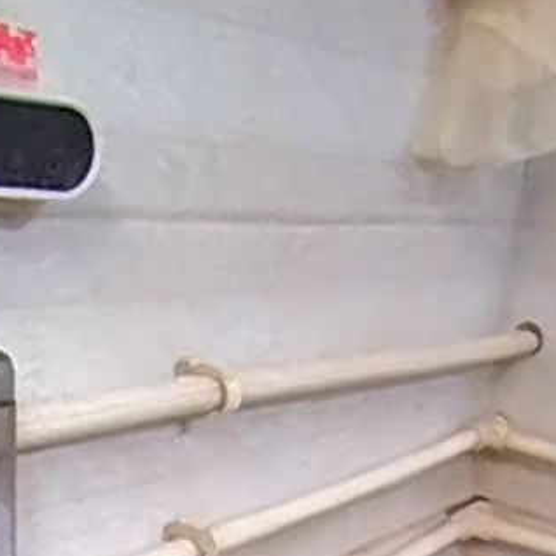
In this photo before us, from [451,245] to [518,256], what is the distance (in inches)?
3.53

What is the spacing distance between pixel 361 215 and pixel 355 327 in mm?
106

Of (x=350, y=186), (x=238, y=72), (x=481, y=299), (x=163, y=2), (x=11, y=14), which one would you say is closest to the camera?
(x=11, y=14)

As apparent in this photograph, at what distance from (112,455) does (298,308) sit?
207 mm

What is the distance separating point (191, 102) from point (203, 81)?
0.062 feet

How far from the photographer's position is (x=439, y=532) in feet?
3.654

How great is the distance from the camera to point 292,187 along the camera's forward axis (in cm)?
81.6

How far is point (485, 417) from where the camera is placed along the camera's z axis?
1180 millimetres

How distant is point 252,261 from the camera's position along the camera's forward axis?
0.801 m

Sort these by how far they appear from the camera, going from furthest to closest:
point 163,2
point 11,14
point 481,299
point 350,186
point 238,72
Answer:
point 481,299, point 350,186, point 238,72, point 163,2, point 11,14

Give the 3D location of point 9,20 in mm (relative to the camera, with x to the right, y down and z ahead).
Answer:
(-136, -131, 594)

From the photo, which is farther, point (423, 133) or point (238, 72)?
point (423, 133)

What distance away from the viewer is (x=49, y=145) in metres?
0.568

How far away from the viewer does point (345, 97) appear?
0.851 metres

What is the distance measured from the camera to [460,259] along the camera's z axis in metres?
1.067

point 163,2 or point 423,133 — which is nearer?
point 163,2

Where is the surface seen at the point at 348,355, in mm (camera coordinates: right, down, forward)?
(61, 67, 943)

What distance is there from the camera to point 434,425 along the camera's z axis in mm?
1188

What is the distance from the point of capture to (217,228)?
75.5 cm

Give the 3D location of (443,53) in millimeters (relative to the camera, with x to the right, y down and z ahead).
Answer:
(136, -183, 916)

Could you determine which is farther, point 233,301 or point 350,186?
point 350,186

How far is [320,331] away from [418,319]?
0.211m

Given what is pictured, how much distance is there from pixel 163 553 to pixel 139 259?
19.8 centimetres
